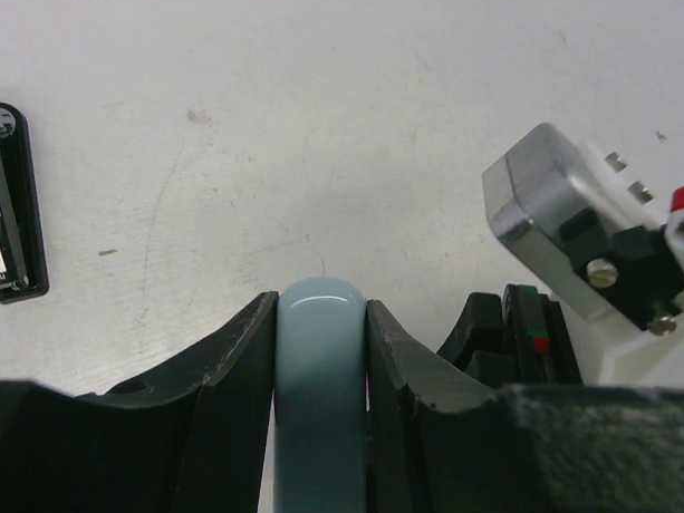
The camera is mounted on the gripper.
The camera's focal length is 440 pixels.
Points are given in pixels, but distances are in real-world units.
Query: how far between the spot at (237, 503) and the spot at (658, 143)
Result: Approx. 516 mm.
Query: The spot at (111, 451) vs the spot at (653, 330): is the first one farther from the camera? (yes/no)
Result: No.
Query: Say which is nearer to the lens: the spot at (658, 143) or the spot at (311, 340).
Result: The spot at (311, 340).
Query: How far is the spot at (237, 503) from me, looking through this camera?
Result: Approx. 93 mm.
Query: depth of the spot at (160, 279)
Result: Approx. 314 mm.
